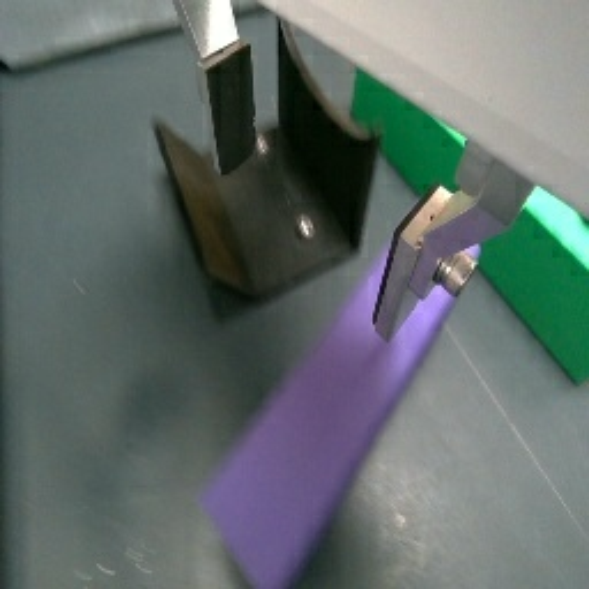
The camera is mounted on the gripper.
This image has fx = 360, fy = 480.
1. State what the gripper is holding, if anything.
Nothing that can be seen
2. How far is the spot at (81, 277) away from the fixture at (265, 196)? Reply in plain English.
Approximately 13.2 cm.
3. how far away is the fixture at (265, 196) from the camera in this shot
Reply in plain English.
26.2 cm from the camera.
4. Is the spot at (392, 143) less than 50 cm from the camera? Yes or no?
yes
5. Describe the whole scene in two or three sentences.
A gripper with two metal fingers hangs over a scuffed grey-green surface. Below it are a dark U-shaped bracket with shiny screw-like spots and a long purple block, with a green block off to the right. Part of the view at the upper right is covered by a pale grey panel.
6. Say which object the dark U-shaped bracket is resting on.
The dark U-shaped bracket is on the grey-green surface.
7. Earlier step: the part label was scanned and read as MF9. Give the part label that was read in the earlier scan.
The part label was read as MF9.
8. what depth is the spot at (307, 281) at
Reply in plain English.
I'd estimate 23.7 cm.
